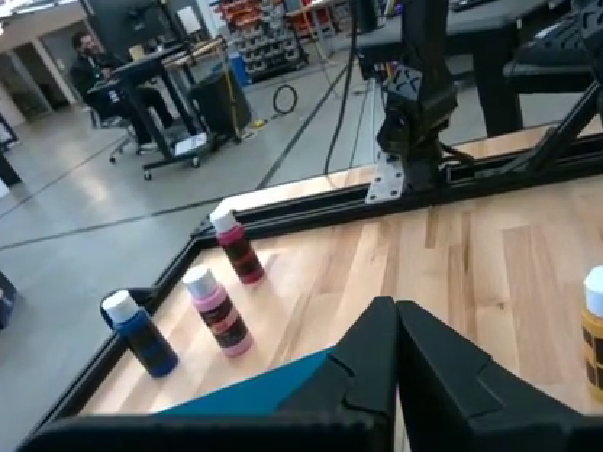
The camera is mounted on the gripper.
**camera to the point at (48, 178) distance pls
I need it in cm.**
564.6

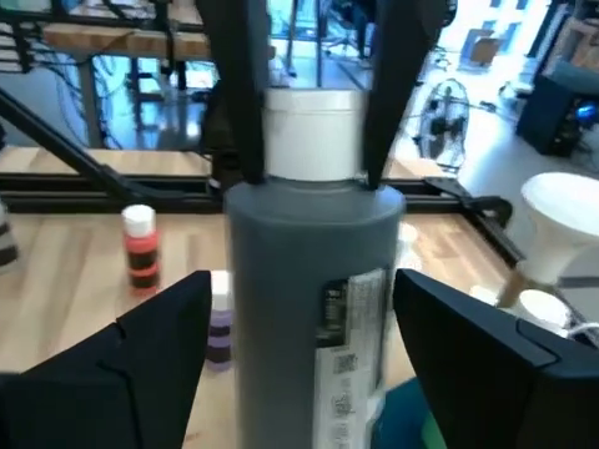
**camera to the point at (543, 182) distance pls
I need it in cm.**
38.4

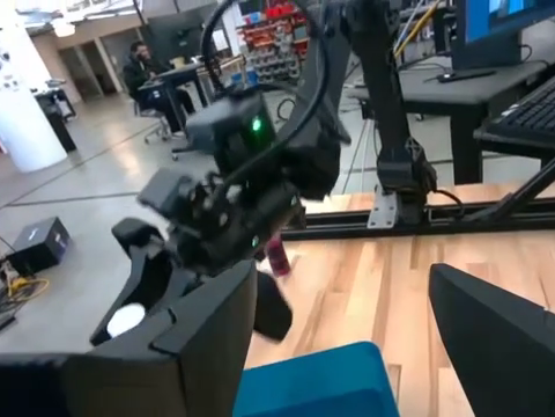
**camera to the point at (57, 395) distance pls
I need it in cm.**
3.8

